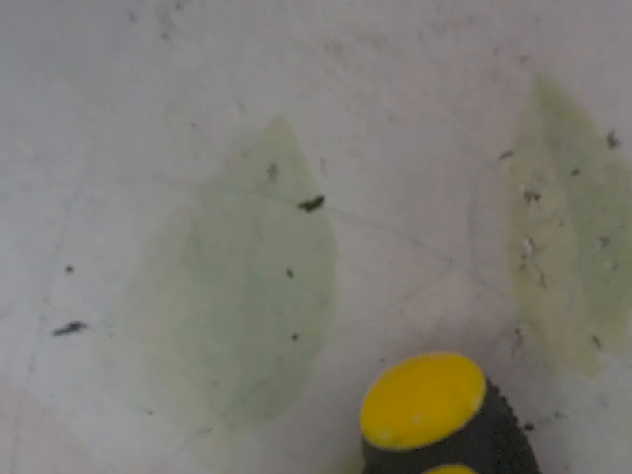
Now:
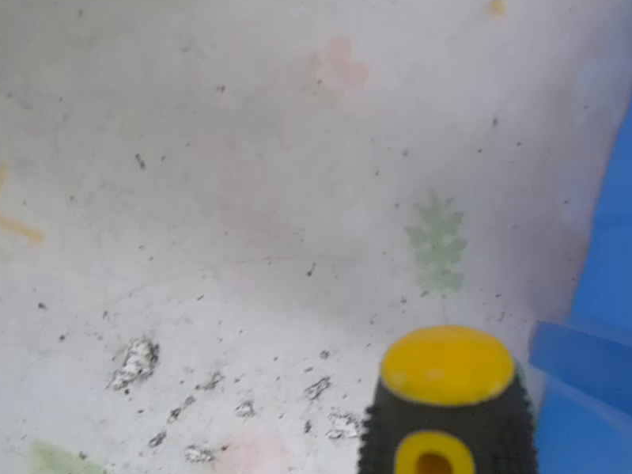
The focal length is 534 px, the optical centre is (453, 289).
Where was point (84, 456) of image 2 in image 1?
[615, 142]
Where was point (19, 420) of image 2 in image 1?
[528, 16]
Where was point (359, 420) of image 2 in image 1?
out of view
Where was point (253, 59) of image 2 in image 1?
out of view
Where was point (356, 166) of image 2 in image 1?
out of view
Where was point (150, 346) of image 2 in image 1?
out of view
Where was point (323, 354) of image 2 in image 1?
out of view
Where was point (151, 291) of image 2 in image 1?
out of view
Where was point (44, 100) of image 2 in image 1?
out of view
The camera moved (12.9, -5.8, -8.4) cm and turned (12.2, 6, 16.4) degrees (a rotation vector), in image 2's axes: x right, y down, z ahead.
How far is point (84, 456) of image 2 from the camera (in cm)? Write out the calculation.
In image 1: (615, 142)
Lens distortion: small, but non-square pixels can throw off triangulation
Depth ~ 16.9 cm
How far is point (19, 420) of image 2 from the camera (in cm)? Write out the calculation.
In image 1: (528, 16)
Lens distortion: small, but non-square pixels can throw off triangulation
Depth ~ 16.5 cm
